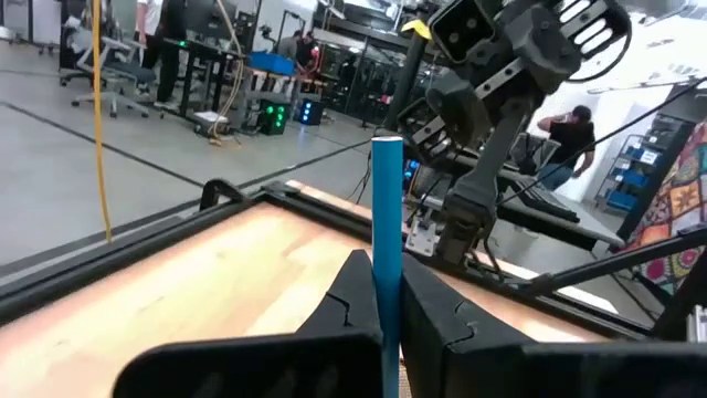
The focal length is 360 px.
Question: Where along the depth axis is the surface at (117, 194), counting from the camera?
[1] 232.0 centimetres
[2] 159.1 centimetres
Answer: [1]

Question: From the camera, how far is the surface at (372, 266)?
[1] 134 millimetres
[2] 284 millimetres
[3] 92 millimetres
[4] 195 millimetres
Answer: [3]

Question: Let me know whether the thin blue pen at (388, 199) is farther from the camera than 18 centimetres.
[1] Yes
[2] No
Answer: [2]

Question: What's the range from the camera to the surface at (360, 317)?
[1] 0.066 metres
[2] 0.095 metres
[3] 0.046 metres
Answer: [1]

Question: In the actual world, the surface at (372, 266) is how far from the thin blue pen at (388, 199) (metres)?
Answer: 0.019 metres

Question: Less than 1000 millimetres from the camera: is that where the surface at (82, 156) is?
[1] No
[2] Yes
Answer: [1]

